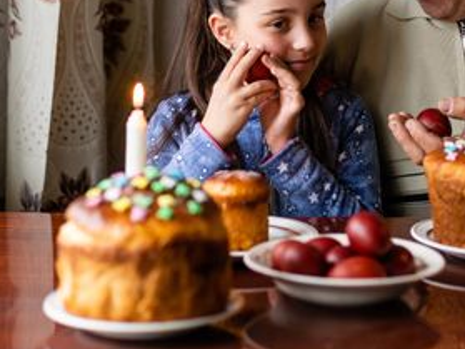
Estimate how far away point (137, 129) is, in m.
1.081
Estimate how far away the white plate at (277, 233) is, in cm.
138.0
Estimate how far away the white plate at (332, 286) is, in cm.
105.9
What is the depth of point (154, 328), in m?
0.961
